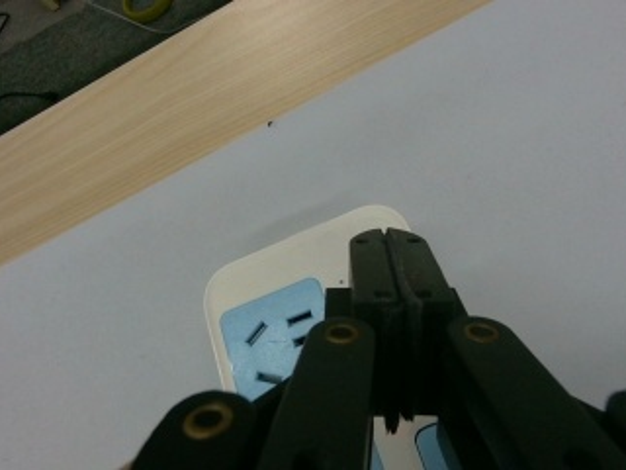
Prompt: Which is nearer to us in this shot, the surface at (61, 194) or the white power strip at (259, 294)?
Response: white power strip at (259, 294)

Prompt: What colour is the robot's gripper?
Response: Black

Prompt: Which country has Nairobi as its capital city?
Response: Nairobi is the capital of Kenya.

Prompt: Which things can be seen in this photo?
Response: A black gripper, a power strip with sockets, a table surface with a wood-look edge, and a dark floor with cables and a yellow-green ring-shaped object.

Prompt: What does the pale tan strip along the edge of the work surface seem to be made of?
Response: Wood or wood-effect laminate

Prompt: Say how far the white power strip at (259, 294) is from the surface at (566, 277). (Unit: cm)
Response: 10.3

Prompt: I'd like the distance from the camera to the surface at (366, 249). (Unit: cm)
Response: 10.4

